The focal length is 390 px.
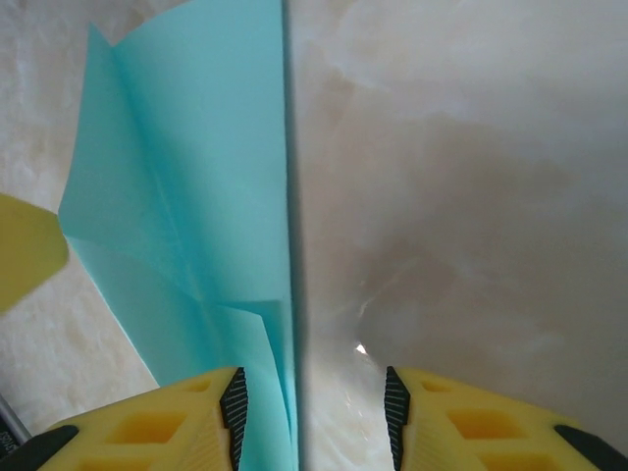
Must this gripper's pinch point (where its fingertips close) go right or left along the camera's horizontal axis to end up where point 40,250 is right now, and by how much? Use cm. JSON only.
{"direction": "left", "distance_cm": 7.0}

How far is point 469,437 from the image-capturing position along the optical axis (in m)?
0.071

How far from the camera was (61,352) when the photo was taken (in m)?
0.226

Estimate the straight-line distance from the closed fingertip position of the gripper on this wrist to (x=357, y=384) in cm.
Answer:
2.2

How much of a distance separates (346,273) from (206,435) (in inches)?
2.26

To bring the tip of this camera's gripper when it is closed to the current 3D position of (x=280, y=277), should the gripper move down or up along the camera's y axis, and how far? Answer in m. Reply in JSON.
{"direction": "up", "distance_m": 0.023}

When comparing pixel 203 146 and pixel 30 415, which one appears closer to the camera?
pixel 203 146

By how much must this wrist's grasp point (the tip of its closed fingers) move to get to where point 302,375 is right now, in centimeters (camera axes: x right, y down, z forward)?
(-0.4, 0.8, 2.9)

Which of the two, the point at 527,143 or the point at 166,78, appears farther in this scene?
the point at 166,78

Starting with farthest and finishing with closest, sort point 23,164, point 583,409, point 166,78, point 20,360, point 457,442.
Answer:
point 20,360
point 23,164
point 166,78
point 583,409
point 457,442

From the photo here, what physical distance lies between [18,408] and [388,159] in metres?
0.324

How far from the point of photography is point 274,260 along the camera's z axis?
12.4 centimetres

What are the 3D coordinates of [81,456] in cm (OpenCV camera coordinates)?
(-3.4, 3.2, 5.6)

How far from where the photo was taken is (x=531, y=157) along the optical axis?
0.269 ft

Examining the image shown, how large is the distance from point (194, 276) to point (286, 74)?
8.1 cm

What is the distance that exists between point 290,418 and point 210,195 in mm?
81

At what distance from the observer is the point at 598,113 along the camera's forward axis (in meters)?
0.075

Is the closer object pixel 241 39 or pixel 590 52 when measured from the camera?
pixel 590 52

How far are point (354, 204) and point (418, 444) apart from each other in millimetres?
61

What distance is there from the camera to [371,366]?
0.108 meters

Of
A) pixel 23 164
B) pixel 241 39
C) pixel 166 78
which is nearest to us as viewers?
pixel 241 39

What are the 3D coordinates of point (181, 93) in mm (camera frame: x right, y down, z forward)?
(-50, -55, 145)

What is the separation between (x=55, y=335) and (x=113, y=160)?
12.5cm

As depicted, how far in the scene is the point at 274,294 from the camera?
0.410 feet

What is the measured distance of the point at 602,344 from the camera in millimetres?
77

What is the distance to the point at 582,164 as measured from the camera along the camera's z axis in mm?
77

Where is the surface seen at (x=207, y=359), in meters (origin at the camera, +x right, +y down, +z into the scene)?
(-0.041, 0.046, 0.148)
